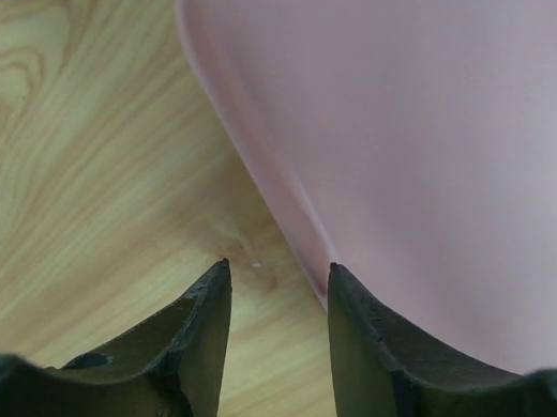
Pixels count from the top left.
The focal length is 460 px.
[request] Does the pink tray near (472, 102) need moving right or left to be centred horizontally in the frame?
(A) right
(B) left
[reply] (B) left
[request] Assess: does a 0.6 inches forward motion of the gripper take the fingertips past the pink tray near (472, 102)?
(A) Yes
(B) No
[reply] (B) No
